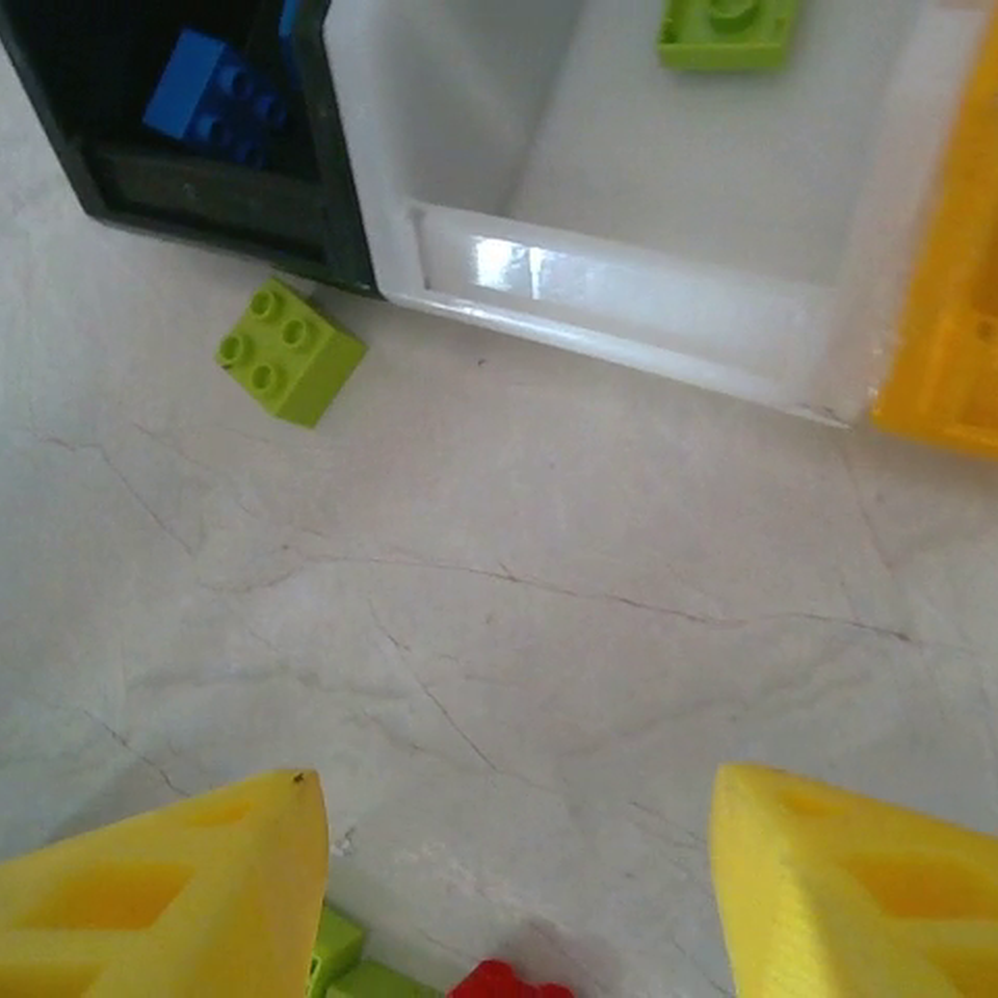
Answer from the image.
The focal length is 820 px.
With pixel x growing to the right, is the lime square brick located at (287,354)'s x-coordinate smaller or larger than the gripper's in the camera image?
smaller
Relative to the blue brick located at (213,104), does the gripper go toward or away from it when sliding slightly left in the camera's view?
toward
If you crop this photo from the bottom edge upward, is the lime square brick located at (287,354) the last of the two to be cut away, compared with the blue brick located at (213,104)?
no
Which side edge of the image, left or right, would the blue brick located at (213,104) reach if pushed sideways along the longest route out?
right
